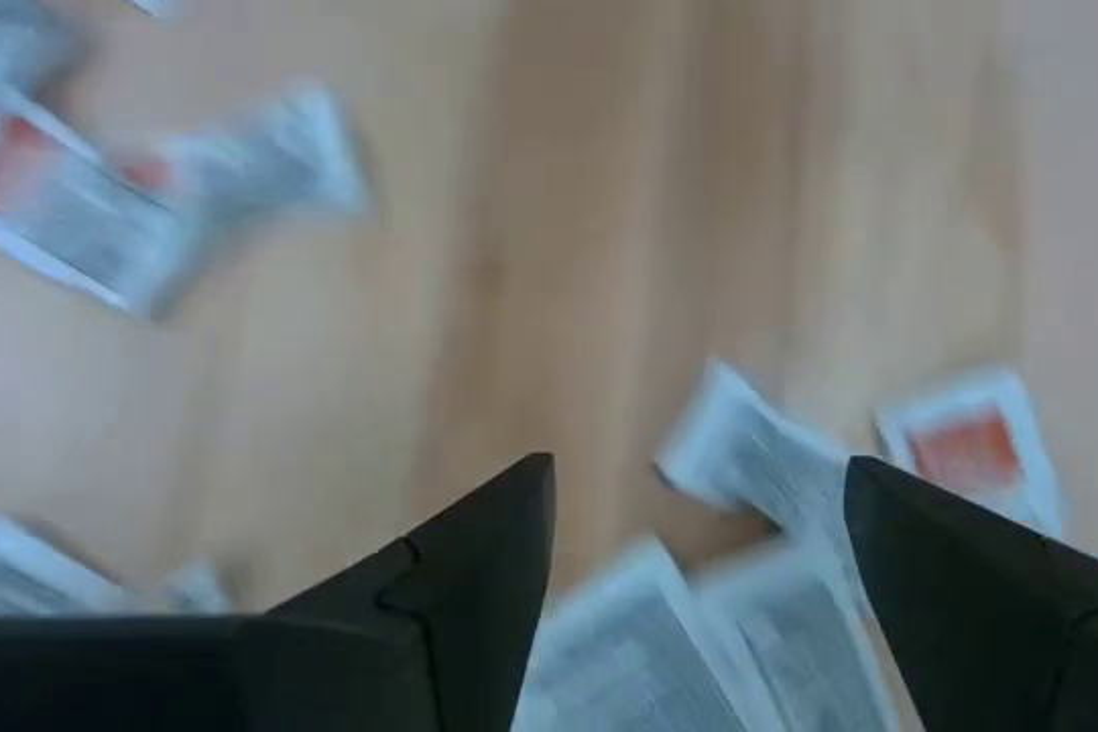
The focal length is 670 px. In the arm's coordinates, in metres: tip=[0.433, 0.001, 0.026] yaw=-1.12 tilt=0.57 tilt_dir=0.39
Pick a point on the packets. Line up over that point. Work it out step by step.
Packets: at (761, 458)
Where the gripper would land: (683, 485)
Gap right in the picture ≈ 0.016 m
Gap up in the picture ≈ 0.006 m
Picture right, in the arm's axes = (cos(yaw), sin(yaw)) = (cos(-1.12), sin(-1.12)) = (0.436, -0.900)
Picture up, in the arm's axes = (-sin(yaw), cos(yaw)) = (0.900, 0.436)
Move = gap right * picture right + gap up * picture up = 0.016 * (0.436, -0.900) + 0.006 * (0.900, 0.436) = (0.012, -0.012) m
Target = tip + move = (0.433, 0.001) + (0.012, -0.012) = (0.445, -0.011) m
Distance to move = sqrt(0.012^2 + (-0.012)^2) = 0.017 m
Lined up before the move (within 0.02 m)? 0.017 < 0.02, so yes
